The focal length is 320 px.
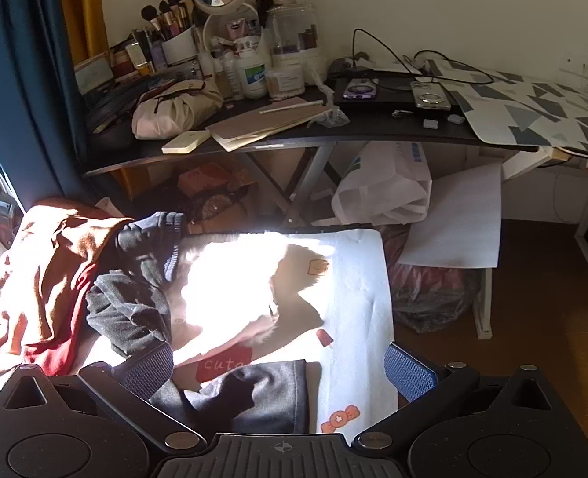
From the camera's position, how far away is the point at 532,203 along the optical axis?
120.2 centimetres

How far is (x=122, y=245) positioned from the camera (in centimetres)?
62.3

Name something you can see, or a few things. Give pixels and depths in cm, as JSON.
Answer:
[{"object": "beige pouch", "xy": [172, 108], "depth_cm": 69.6}]

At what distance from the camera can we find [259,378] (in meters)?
0.480

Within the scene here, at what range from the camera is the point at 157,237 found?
642mm

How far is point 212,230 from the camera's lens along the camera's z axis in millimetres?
1062

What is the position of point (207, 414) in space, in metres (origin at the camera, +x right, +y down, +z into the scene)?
(-0.126, 0.256, 0.425)

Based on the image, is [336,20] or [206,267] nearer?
[206,267]

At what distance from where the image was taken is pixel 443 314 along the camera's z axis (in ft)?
3.164

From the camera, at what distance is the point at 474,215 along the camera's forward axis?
837mm

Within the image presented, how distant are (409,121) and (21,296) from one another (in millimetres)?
884

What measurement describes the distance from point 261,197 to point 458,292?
0.772 meters

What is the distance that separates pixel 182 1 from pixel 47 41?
42.4cm

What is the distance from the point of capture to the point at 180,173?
117.9cm

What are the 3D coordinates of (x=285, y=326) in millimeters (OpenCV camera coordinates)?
(-14, 149, 555)

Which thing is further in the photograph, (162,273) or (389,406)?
(162,273)

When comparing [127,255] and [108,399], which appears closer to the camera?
[108,399]

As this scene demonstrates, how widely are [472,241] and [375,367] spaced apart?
53.8cm
